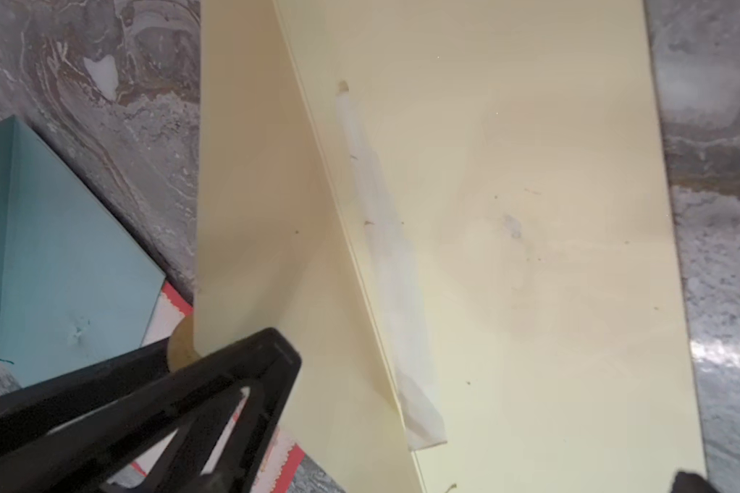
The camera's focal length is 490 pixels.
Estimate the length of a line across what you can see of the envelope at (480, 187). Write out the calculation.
True size ≈ 13.0 cm
Edge pixels: (197, 225), (662, 164)
Size in pixels = √((662 - 197)² + (225 - 164)²) = 469 px
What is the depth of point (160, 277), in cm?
23.8
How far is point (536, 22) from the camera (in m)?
0.13
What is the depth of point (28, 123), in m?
0.25
